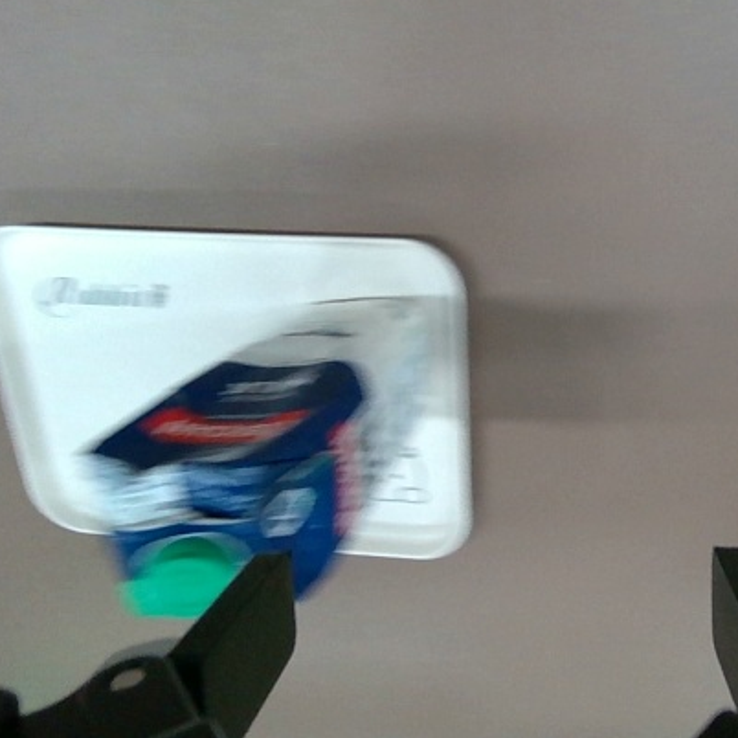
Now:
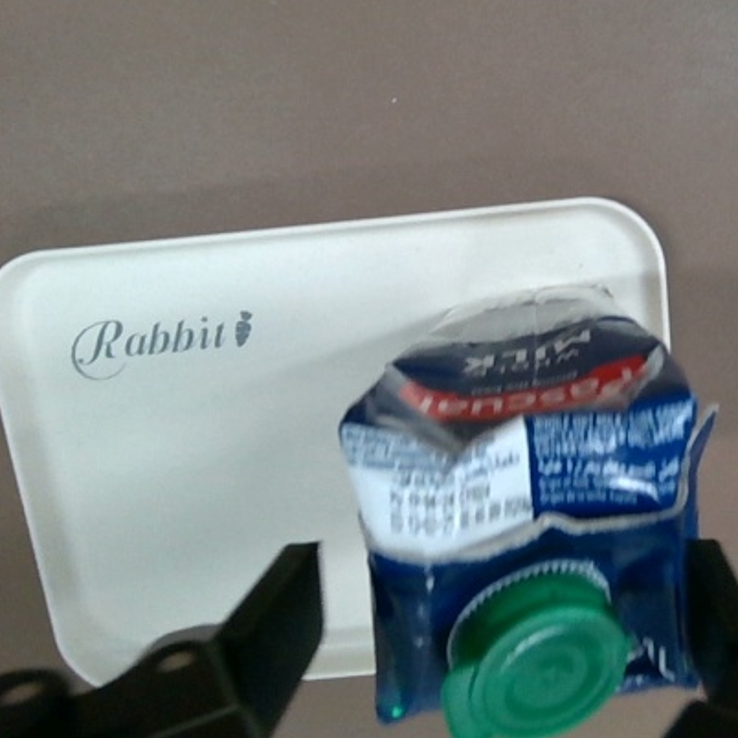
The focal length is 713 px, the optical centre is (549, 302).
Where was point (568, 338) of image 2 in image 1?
[303, 377]
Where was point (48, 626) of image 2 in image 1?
[29, 477]
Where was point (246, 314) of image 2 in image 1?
[163, 287]
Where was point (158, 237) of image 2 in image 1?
[102, 223]
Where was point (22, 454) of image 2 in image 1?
[8, 361]
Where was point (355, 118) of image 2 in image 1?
[244, 154]
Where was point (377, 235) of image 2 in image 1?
[256, 244]
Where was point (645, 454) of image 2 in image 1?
[238, 489]
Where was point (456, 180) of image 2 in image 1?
[317, 209]
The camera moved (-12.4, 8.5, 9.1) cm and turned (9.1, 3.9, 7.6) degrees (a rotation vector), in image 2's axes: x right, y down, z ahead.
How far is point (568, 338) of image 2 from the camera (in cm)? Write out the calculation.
Match in image 1: (303, 377)
Lens distortion: small
With the camera's turn undone = (303, 377) rotated by (-9.1, -3.9, -7.6) degrees = (259, 536)
Parallax in x = 259 - 568 = -309 px
Pixels from centre = 259 - 549 = -290 px
Depth = (focal length * move right - pixels from centre * move ahead) / parallax = (713 * (-12.4) - (-290) * 9.1) / (-309) = (-8841.2 - (-2639)) / (-309) = -6202.2 / (-309) = 20.1 cm
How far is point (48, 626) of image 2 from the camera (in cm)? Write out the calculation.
Match in image 1: (29, 477)
Lens distortion: too large to triangulate
Depth: about 34.3 cm
